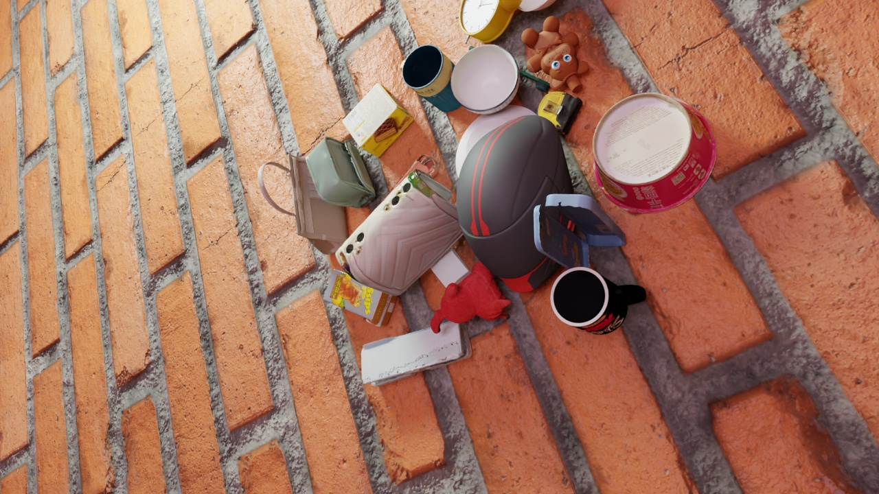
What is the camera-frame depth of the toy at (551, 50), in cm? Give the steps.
Opposite edges: (521, 34), (582, 85)
True span parallel to the image plane: about 13.0 cm
Span in pixels = sqrt((582 - 521)^2 + (85 - 34)^2) = 80 px
Focal length: about 630 px
Depth = focal length * true span / span in pixels = 630 * 13.0 / 80 = 102.4 cm
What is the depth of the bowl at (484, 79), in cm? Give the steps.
Opposite edges: (484, 44), (484, 114)
True span parallel to the image plane: about 12.1 cm
Span in pixels = 114 - 44 = 70 px
Depth = focal length * true span / span in pixels = 630 * 12.1 / 70 = 108.9 cm
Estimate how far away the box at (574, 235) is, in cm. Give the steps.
Opposite edges: (533, 235), (625, 236)
True span parallel to the image plane: about 12.5 cm
Span in pixels = sqrt((625 - 533)^2 + (236 - 235)^2) = 92 px
Depth = focal length * true span / span in pixels = 630 * 12.5 / 92 = 85.6 cm
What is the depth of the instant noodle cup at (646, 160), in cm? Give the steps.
Opposite edges: (593, 152), (716, 152)
True span parallel to the image plane: about 17.8 cm
Span in pixels = 716 - 593 = 123 px
Depth = focal length * true span / span in pixels = 630 * 17.8 / 123 = 91.2 cm
